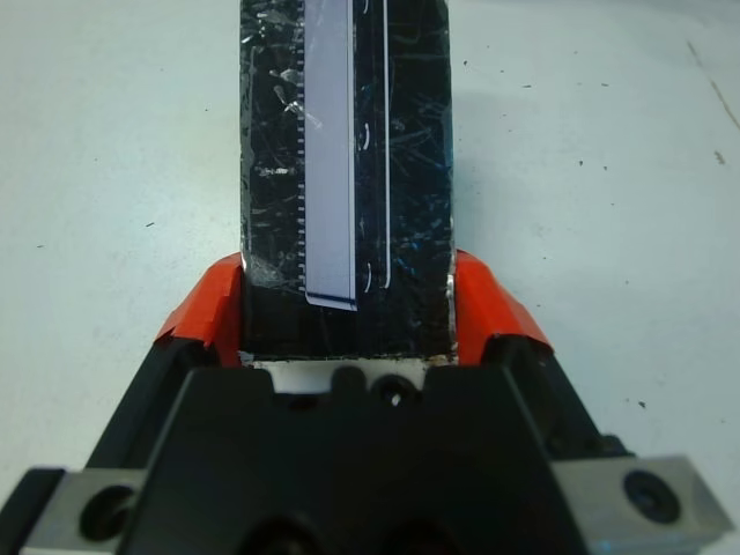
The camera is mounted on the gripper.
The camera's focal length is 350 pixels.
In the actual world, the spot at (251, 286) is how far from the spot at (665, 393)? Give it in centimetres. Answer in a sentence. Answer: That's roughly 13.7 centimeters.
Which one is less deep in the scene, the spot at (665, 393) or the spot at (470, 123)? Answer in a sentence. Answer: That's the spot at (665, 393).
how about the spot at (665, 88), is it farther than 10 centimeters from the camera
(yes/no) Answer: yes
